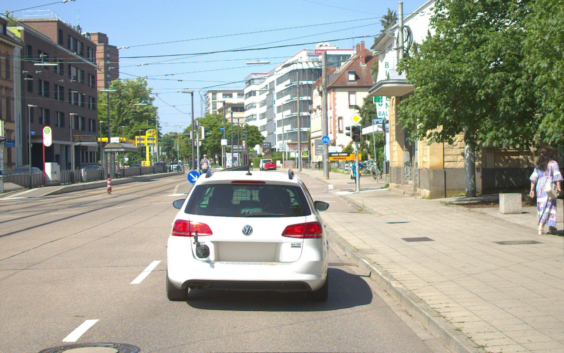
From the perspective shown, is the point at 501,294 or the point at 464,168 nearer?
the point at 501,294

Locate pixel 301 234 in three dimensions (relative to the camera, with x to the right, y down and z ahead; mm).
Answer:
(210, 597, 9769)

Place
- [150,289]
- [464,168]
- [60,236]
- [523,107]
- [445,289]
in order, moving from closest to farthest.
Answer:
1. [445,289]
2. [150,289]
3. [60,236]
4. [523,107]
5. [464,168]

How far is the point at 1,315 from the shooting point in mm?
10337

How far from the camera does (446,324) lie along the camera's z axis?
29.8 ft

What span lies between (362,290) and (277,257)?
2.72m

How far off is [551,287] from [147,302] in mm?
4481

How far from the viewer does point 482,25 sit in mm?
28519

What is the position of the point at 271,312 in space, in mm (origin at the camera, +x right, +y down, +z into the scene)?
(-90, 1434, 10432)

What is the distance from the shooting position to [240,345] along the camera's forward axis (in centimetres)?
847

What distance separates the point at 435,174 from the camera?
1408 inches

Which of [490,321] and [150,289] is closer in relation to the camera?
[490,321]

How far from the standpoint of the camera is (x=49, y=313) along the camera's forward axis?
10.4m

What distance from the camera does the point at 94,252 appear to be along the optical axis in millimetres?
17462

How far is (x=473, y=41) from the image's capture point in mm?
28160

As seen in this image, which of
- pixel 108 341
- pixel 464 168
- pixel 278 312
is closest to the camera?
pixel 108 341

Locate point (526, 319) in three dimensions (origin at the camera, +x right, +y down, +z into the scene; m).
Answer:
(2.24, 1.32, 9.15)

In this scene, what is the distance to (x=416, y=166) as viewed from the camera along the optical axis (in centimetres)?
4329

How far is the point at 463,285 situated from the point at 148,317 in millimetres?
3859

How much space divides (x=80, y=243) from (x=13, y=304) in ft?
27.6

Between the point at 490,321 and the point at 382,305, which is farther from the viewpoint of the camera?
the point at 382,305

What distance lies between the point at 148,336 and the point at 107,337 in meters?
0.36

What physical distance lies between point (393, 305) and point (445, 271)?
7.68ft
